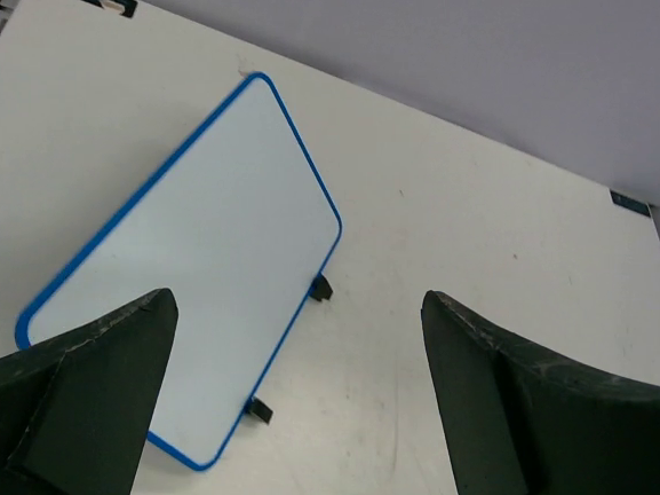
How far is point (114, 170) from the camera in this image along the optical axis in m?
0.466

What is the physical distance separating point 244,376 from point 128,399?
1.048ft

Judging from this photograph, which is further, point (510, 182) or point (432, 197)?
point (510, 182)

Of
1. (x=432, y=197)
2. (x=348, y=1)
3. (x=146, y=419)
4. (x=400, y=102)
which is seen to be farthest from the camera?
(x=400, y=102)

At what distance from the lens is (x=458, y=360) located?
113 mm

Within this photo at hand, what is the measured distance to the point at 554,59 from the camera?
2.075 ft

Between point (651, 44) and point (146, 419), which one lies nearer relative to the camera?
point (146, 419)

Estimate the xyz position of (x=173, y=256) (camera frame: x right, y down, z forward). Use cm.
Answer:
(-12.2, 0.7, 34.5)

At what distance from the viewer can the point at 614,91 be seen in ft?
2.225

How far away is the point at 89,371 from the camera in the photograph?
0.092m

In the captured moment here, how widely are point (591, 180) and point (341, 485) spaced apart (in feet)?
2.442

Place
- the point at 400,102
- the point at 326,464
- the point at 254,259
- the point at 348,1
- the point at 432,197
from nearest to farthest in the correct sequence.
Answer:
the point at 254,259 → the point at 326,464 → the point at 348,1 → the point at 432,197 → the point at 400,102

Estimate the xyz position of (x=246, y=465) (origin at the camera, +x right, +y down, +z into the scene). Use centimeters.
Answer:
(-7.7, 20.1, 40.8)

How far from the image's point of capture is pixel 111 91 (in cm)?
50.1

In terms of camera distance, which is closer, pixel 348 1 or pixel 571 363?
pixel 571 363

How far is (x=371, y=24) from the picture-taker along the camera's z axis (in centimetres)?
59.8

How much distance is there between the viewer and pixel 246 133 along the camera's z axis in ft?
1.253

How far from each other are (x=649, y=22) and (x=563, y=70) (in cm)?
10.4

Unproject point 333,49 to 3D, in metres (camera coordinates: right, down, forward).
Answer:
(0.005, -0.280, 0.637)

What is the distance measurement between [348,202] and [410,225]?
0.095m

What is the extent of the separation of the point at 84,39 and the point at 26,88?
0.098 meters

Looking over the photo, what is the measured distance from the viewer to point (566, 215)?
0.784 m

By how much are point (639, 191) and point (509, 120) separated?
1.196 feet
